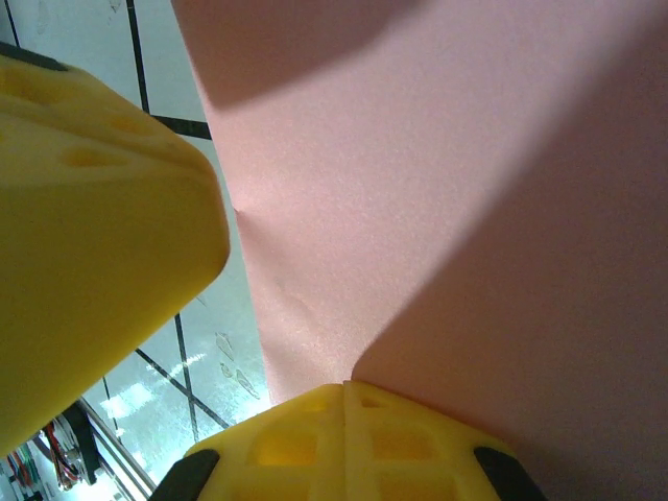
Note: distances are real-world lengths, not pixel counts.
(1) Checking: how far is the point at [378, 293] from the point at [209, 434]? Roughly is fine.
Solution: 11 centimetres.
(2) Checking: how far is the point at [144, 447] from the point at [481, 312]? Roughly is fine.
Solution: 23 centimetres.
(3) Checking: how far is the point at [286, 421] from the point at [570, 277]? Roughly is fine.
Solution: 5 centimetres.
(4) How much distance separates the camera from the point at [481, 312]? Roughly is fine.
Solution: 7 centimetres.
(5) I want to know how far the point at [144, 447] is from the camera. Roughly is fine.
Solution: 22 centimetres.
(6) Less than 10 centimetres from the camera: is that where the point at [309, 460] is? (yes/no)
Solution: Yes.
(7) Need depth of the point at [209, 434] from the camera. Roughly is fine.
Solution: 16 centimetres.
